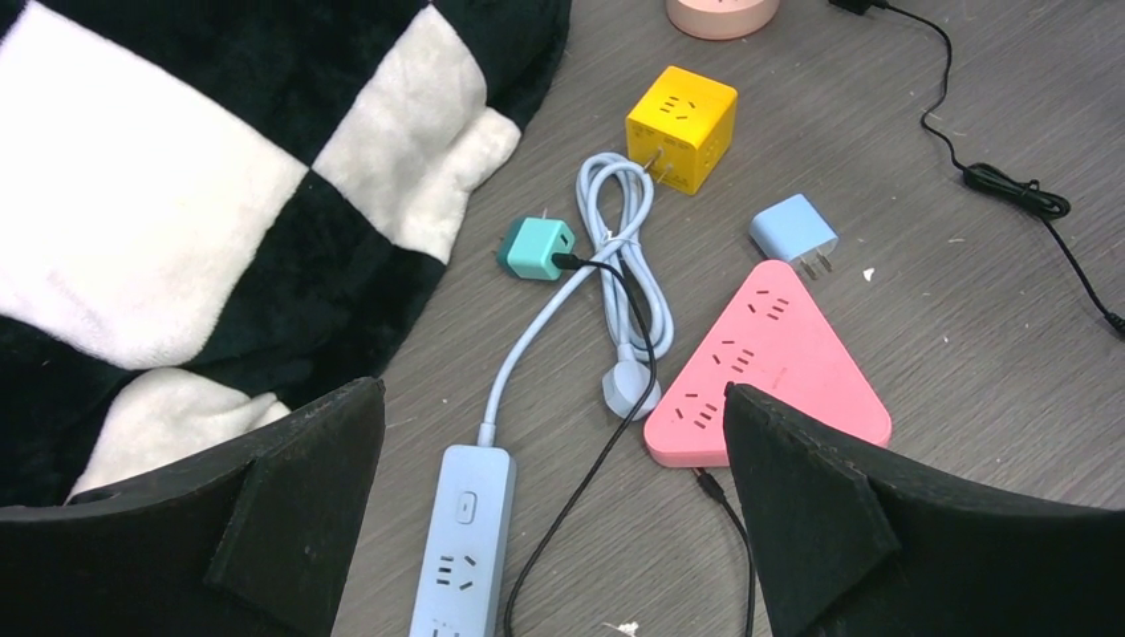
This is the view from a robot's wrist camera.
The camera sees the yellow cube socket at a depth of 40.1 centimeters.
The breadth of the teal charger is about 5.1 centimeters.
Measured from the camera, the teal charger is 41.1 centimeters away.
The true width of the yellow cube socket is 7.4 centimeters.
